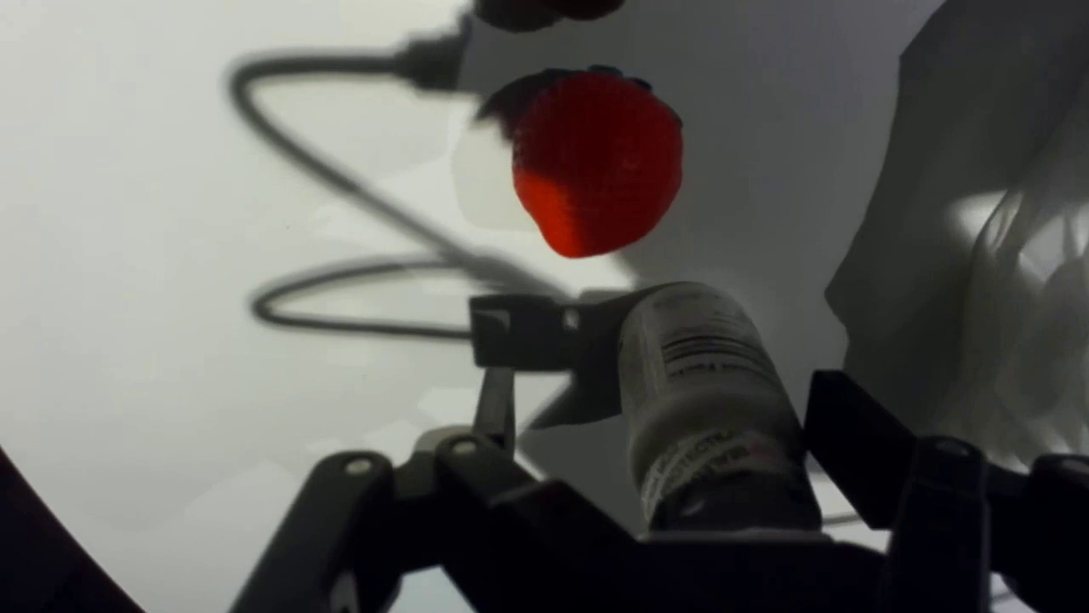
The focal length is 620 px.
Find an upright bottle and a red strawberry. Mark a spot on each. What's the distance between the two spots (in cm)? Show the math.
Upright bottle: at (707, 365), depth: about 17.2 cm
Red strawberry: at (595, 163), depth: about 14.3 cm
Gap across the image: about 5.9 cm
Depth gap = 17.2 - 14.3 = 2.9 cm
Total distance = sqrt(gap across the image^2 + depth gap^2) = sqrt(5.9^2 + 2.9^2) = 6.6 cm
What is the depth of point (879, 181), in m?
0.189
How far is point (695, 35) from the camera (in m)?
0.170
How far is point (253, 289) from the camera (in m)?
0.220
